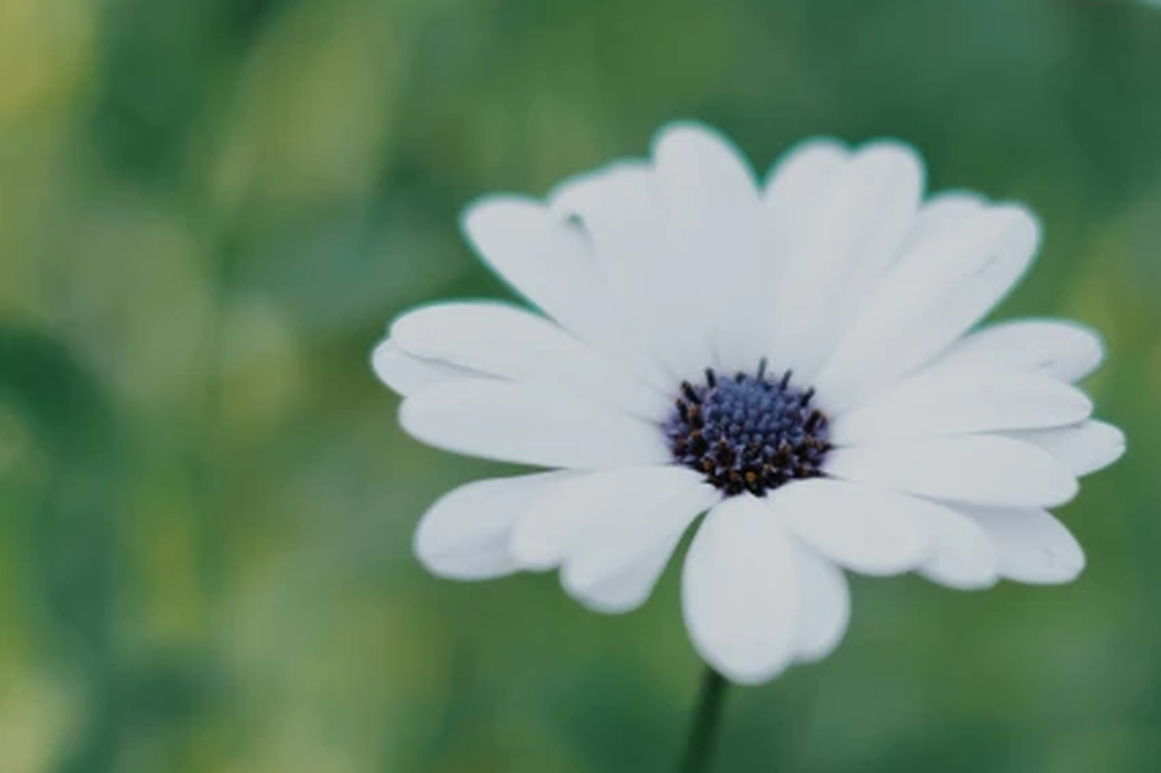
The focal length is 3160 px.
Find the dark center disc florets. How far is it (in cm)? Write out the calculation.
Pixel: (747, 430)
Edges: (667, 422), (829, 441)
Apparent size = sqrt((829 - 667)^2 + (441 - 422)^2) = 163 px
Physical size ≈ 1.4 cm
Distance from the camera = focal length * physical size / apparent size = 3160 * 1.4 / 163 = 27.1 cm
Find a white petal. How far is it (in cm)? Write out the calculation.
Pixel: (528, 427)
Edges: (402, 408), (665, 446)
Apparent size = sqrt((665 - 402)^2 + (446 - 408)^2) = 266 px
Physical size ≈ 2.2 cm
Distance from the camera = focal length * physical size / apparent size = 3160 * 2.2 / 266 = 26.1 cm
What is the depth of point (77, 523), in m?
0.397
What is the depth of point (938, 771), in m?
0.414
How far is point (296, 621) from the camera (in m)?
0.425
